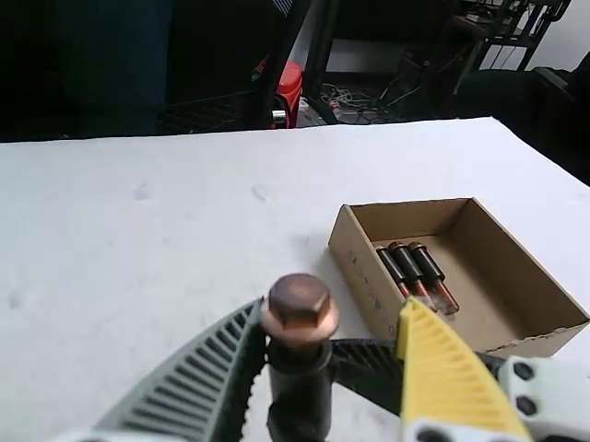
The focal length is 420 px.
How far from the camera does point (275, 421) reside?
0.407 feet

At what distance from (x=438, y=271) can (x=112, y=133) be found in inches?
15.38

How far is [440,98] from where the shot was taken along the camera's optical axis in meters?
2.13

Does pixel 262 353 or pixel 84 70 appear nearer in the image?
pixel 262 353

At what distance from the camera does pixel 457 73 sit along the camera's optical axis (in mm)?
2074

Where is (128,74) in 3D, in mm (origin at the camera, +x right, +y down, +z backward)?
(-185, -165, -461)

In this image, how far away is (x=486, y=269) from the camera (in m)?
0.40

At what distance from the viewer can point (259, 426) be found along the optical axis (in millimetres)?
255

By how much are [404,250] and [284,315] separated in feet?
0.96

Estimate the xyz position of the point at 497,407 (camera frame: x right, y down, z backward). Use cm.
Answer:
(4.0, 3.7, -8.3)

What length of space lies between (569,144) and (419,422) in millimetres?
1754

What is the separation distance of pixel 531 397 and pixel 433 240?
0.32 meters

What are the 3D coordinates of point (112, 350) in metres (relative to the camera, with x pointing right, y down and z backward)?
(-0.121, 0.084, -0.275)

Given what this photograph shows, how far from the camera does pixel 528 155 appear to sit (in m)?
0.62

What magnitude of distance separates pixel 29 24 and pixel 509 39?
2019 mm

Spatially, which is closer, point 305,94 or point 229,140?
point 229,140

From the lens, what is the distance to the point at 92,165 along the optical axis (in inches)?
16.54

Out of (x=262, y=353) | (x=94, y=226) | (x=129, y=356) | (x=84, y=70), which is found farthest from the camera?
(x=84, y=70)

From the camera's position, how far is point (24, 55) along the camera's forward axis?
47.9cm

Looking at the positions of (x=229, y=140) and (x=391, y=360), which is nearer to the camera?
(x=391, y=360)

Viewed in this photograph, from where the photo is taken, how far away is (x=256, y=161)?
0.48 metres

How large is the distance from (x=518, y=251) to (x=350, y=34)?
221.5 cm

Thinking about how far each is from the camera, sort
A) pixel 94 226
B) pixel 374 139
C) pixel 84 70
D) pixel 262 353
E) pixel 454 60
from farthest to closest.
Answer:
pixel 454 60 > pixel 374 139 > pixel 84 70 > pixel 94 226 > pixel 262 353
